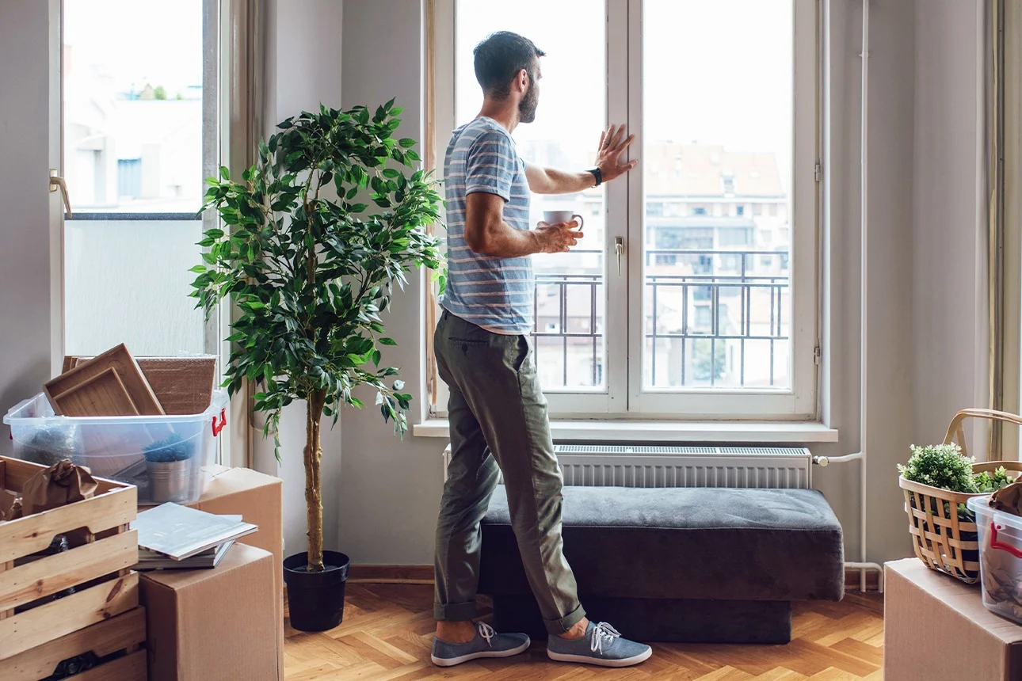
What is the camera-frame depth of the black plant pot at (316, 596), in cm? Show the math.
Opposite edges: (324, 551), (324, 631)
True span across the line of sight ≈ 23.1 cm
Span in pixels = 631 - 551 = 80 px
Focal length ≈ 880 px
Depth = focal length * true span / span in pixels = 880 * 23.1 / 80 = 254.1 cm
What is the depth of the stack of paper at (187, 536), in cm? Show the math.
Opposite edges: (137, 533), (258, 529)
True span across the line of sight ≈ 21.0 cm
Span in pixels = sqrt((258 - 137)^2 + (533 - 529)^2) = 121 px
Depth = focal length * true span / span in pixels = 880 * 21.0 / 121 = 152.7 cm
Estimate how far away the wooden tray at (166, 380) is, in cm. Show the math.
Opposite edges: (64, 371), (216, 370)
True span across the line of sight ≈ 34.1 cm
Span in pixels = sqrt((216 - 64)^2 + (371 - 370)^2) = 152 px
Depth = focal length * true span / span in pixels = 880 * 34.1 / 152 = 197.4 cm
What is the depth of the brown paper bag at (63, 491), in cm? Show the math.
Opposite edges: (20, 502), (96, 480)
True span across the line of sight ≈ 12.5 cm
Span in pixels = sqrt((96 - 20)^2 + (502 - 480)^2) = 79 px
Depth = focal length * true span / span in pixels = 880 * 12.5 / 79 = 139.2 cm
